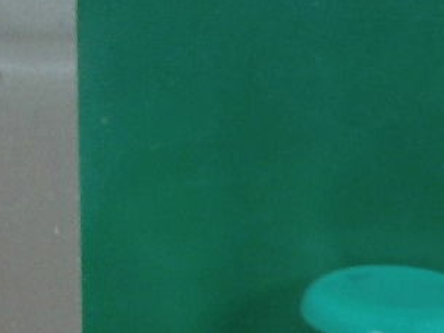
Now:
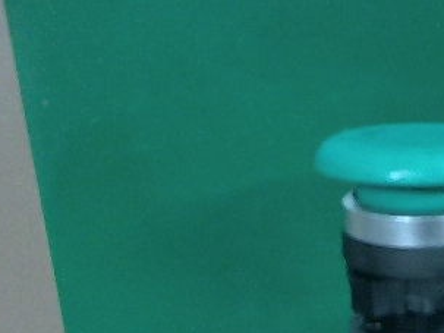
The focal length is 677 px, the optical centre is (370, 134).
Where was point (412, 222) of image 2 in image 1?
moved
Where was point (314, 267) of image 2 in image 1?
out of view
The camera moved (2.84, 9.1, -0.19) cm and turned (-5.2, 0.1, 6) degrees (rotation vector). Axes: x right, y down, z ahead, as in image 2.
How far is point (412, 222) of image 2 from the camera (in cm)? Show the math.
Same point in image 1: it moved, so can't triangulate
Estimated depth ≈ 12.1 cm
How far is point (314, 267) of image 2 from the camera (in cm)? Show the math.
Same point in image 1: out of view, so can't triangulate
Estimated depth ≈ 17.3 cm
